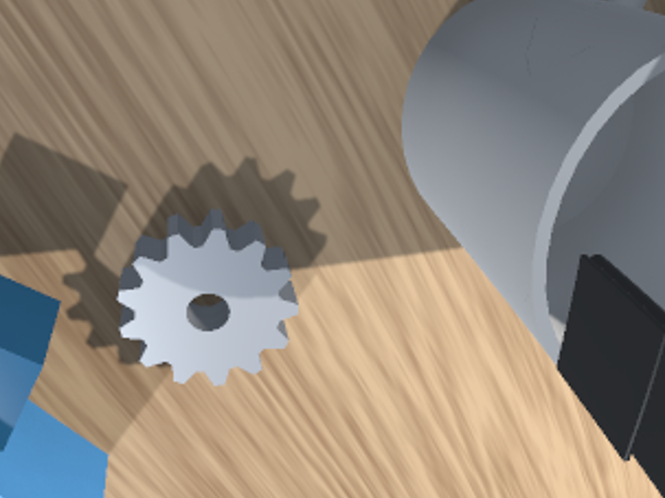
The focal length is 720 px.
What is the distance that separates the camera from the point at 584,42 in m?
0.135

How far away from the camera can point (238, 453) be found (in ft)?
0.796

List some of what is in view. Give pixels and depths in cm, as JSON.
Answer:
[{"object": "mug", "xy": [657, 172], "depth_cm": 20.0}, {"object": "cube", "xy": [1, 349], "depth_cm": 17.0}, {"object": "gear", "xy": [207, 270], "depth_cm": 19.4}]

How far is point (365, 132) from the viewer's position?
0.201 meters

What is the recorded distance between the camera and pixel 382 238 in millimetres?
217
